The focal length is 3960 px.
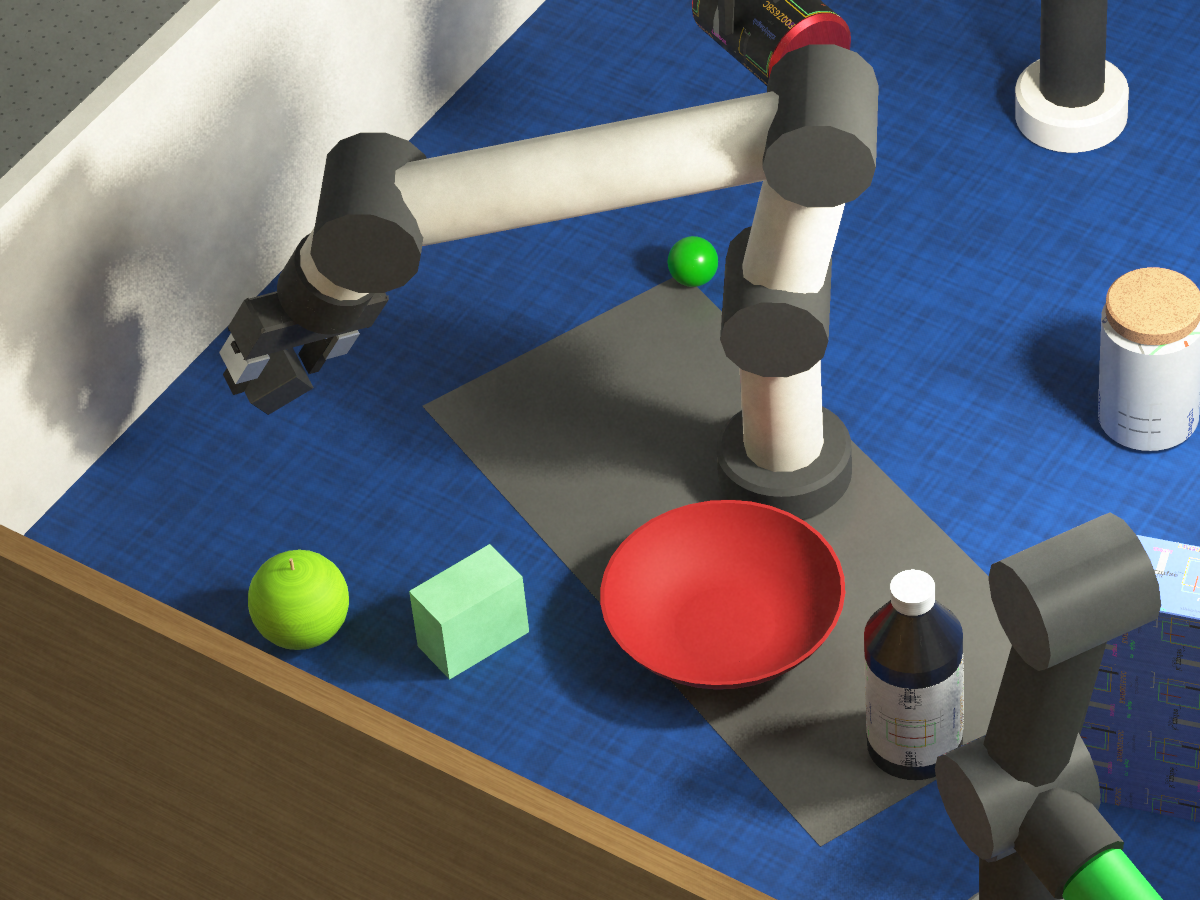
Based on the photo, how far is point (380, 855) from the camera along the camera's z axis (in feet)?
7.815

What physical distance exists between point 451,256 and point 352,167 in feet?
1.418

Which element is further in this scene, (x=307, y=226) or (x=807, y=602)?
(x=307, y=226)

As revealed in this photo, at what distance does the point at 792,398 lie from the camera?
288.0 centimetres

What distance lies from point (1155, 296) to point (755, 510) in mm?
332

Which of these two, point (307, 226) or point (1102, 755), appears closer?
point (1102, 755)

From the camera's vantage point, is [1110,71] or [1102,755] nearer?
[1102,755]

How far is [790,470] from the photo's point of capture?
2934 millimetres

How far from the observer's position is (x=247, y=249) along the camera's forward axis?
311.4cm

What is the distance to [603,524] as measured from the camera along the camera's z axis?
2.959 meters

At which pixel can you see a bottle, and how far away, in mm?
[913,679], 2693 mm

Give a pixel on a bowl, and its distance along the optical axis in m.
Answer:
(722, 593), 2.899 m

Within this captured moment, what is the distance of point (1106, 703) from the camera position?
2.671 metres

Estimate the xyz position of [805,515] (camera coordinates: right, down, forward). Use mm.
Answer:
(153, 49, 2941)

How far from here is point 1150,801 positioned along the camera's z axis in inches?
107.56

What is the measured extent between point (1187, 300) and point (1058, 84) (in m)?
0.336

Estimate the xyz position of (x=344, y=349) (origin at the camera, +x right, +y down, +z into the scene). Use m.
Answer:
(-0.189, -0.074, 2.927)

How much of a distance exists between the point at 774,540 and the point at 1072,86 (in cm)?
51.1

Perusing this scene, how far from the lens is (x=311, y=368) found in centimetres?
294.5
